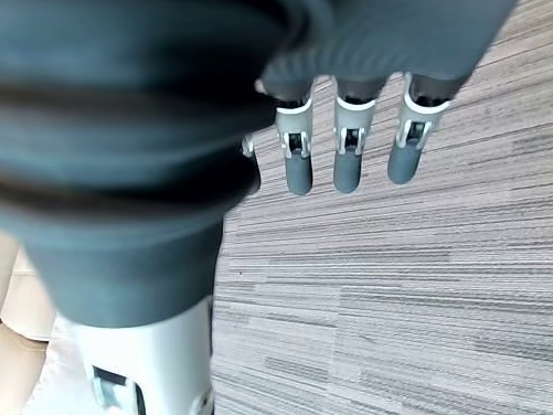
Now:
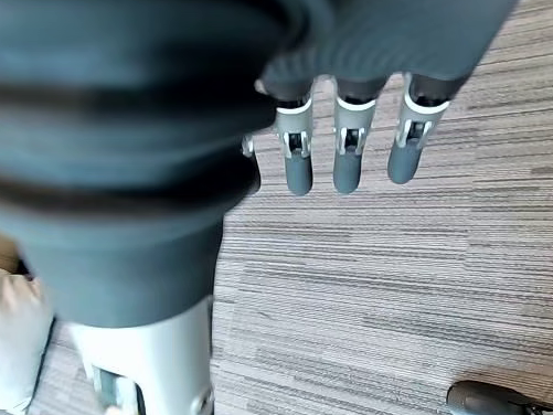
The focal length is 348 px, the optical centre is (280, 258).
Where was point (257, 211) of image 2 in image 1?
[349, 237]
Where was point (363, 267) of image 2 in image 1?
[468, 287]
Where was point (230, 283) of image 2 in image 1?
[329, 307]
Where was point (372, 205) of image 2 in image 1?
[472, 221]
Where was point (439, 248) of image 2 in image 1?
out of view
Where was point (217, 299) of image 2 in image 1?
[317, 322]
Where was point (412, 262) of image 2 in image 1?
[527, 279]
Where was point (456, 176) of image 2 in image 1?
out of view
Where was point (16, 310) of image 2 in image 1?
hidden
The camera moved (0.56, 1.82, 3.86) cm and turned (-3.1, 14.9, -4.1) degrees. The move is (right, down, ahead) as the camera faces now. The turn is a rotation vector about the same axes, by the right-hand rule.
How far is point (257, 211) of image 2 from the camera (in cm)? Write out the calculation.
Same point in image 1: (349, 237)
Lens distortion: small
With the camera's turn undone = (349, 237) rotated by (3.1, -14.9, 4.1) degrees = (260, 220)
Disparity in y = 220 − 211 = 9 px, too small to triangulate
Estimated depth ≈ 82.8 cm
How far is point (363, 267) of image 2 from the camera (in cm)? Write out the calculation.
Same point in image 1: (468, 287)
Lens distortion: small
With the camera's turn undone = (468, 287) rotated by (3.1, -14.9, 4.1) degrees = (361, 275)
Disparity in y = 275 − 267 = 8 px, too small to triangulate
Estimated depth ≈ 67.9 cm
